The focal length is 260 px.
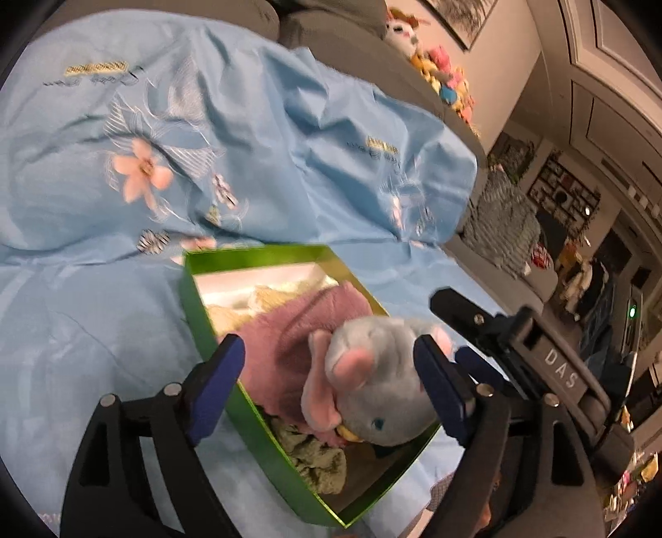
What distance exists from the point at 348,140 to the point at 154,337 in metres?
0.41

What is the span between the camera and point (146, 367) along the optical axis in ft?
0.59

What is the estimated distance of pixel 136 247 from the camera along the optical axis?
26.2 cm

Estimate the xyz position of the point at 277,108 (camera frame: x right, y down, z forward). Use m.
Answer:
(-0.081, -0.246, 0.320)

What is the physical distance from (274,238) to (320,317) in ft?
0.76

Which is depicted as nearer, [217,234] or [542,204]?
[217,234]

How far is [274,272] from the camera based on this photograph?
0.32 meters

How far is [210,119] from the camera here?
251mm

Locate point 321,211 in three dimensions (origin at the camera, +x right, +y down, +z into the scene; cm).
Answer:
(-1.8, -11.0, 46.2)

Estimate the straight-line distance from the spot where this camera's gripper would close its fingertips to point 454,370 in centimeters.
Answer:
6.7

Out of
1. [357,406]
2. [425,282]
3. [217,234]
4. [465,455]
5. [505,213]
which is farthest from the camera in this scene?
[505,213]

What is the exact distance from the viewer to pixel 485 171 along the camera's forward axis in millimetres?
1026

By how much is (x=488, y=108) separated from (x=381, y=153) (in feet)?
4.61

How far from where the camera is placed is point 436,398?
8.2cm

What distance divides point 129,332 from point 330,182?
40.6 centimetres

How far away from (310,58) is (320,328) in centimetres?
45.3

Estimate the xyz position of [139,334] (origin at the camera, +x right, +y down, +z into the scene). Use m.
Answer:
(-0.196, 0.065, 0.199)

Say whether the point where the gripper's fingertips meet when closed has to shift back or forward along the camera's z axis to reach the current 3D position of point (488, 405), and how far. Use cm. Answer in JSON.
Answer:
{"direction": "back", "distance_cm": 7.0}

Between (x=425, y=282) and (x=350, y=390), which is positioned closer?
(x=350, y=390)

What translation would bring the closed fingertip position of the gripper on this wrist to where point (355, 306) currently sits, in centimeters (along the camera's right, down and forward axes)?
(2.1, -0.4, 8.4)

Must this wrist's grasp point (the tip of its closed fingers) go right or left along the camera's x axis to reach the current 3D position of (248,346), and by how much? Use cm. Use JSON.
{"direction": "left", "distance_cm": 6.4}

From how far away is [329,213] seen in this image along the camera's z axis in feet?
1.58

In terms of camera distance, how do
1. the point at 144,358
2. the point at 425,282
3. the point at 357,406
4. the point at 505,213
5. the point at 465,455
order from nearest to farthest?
the point at 465,455, the point at 357,406, the point at 144,358, the point at 425,282, the point at 505,213

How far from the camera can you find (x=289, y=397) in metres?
0.17

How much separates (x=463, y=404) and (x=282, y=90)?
0.44 meters

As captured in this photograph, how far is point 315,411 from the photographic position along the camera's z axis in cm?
14.8

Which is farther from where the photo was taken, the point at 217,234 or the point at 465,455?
the point at 217,234
